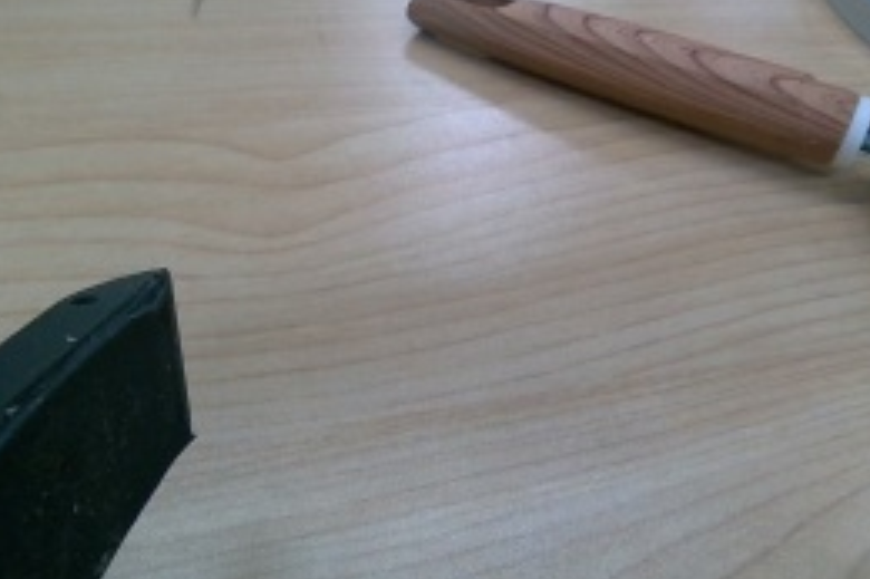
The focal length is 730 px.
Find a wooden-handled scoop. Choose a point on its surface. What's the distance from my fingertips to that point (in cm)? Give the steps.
Where the fingertips would meet: at (527, 332), depth ≈ 11.4 cm
Wooden-handled scoop: at (761, 118), depth ≈ 17.1 cm
Forward = object depth - fingertip depth = 17.1 - 11.4 = 5.7 cm
Right of the fingertips ≈ 6.0 cm
Down from the fingertips ≈ -4.7 cm
Total distance = sqrt(forward^2 + right^2 + down^2) = sqrt(5.7^2 + 6.0^2 + (-4.7)^2) = 9.5 cm
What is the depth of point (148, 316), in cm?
8.2
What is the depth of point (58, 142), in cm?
17.0
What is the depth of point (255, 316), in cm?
14.2
